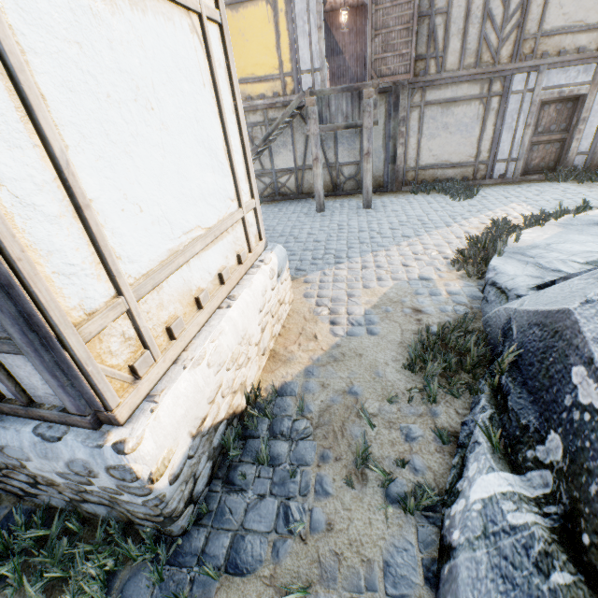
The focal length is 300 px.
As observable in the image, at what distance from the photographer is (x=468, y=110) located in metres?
8.75

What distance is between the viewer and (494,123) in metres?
8.82

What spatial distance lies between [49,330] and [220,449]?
1.77 meters

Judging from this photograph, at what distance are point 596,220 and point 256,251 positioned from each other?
19.7 feet

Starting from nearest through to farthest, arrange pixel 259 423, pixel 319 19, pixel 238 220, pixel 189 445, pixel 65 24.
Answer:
pixel 65 24
pixel 189 445
pixel 259 423
pixel 238 220
pixel 319 19

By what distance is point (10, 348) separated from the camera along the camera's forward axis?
1640 mm

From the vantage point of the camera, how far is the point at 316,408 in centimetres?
306

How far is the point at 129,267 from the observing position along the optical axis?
199 centimetres

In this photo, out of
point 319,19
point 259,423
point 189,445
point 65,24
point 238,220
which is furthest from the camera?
point 319,19

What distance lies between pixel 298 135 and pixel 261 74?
196 centimetres

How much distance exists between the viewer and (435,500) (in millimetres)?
2117

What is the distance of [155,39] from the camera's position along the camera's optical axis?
2164 mm

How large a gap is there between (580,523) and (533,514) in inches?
8.9

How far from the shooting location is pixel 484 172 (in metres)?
9.52

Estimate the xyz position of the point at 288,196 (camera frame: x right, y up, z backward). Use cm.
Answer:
(-39, 367, -1073)

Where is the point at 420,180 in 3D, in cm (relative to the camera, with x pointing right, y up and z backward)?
(401, 392, -991)

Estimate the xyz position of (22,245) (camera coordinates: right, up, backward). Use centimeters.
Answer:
(-125, 24, -136)

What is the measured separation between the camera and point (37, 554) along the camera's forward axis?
6.97 feet

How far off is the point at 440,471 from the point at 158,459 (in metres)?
2.13

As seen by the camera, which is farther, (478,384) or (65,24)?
(478,384)

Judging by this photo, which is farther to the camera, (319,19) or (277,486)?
(319,19)

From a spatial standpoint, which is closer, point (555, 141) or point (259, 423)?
point (259, 423)

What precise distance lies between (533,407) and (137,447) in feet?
9.71
